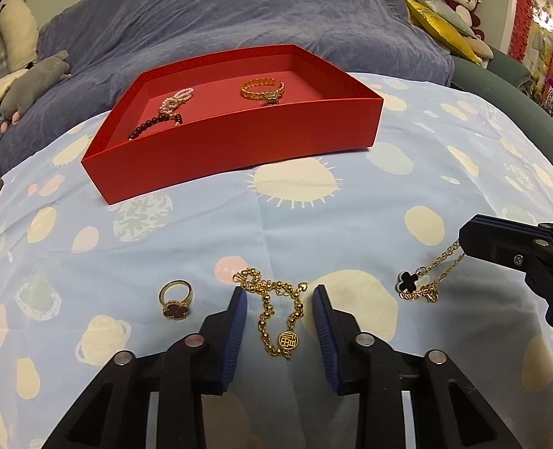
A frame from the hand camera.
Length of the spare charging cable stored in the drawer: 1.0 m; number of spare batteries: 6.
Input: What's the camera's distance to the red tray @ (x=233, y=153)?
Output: 17.4 cm
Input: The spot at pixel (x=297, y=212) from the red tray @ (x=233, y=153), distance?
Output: 6.5 cm
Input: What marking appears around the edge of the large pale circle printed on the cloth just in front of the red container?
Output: Short pale lines radiate outward from its edge, like the rays of a sun.
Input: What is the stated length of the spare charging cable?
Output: 1.0 m
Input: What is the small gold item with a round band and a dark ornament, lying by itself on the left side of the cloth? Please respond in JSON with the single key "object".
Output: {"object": "ring"}
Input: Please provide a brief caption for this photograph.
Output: A black gripper is positioned around a gold chain on a patterned cloth, with other jewelry nearby.
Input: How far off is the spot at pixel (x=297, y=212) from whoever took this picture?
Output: 15.9 cm
